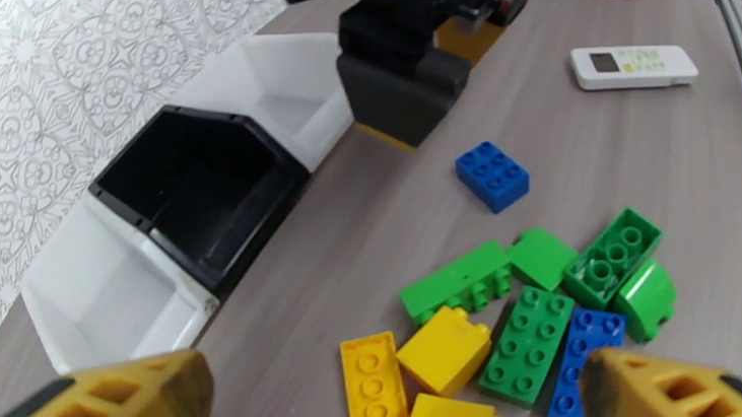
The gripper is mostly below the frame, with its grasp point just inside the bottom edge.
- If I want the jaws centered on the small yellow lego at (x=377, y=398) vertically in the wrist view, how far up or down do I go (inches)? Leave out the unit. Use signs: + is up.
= -4.7
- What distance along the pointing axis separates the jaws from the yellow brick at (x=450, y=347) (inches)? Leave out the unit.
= 3.2
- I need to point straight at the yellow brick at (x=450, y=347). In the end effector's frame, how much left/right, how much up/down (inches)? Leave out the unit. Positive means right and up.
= [1.2, -3.3]
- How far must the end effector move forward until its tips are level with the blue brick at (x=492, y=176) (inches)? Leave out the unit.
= 7.8
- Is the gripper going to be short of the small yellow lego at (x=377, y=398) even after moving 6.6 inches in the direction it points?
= No
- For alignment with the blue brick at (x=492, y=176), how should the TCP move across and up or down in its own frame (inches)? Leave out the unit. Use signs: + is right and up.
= [2.9, -1.9]
